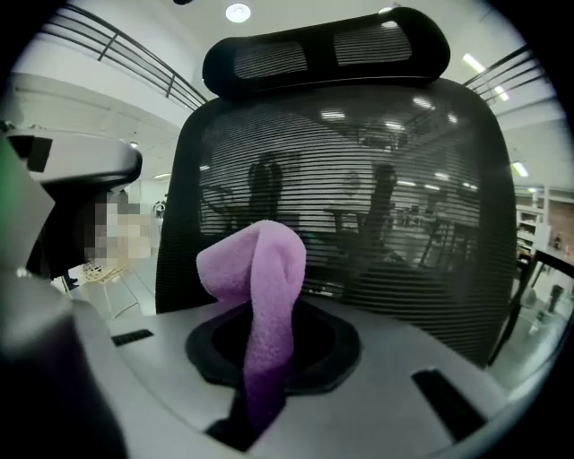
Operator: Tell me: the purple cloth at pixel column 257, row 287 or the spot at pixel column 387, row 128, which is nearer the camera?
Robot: the purple cloth at pixel column 257, row 287
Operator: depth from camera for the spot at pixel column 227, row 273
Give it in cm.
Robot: 9.3 centimetres
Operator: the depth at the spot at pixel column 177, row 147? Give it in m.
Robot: 0.184 metres
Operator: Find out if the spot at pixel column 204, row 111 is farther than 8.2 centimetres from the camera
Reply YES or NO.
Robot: YES
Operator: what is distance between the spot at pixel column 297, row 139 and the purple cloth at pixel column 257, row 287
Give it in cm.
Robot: 15.1 centimetres
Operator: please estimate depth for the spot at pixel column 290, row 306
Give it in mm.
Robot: 78 millimetres
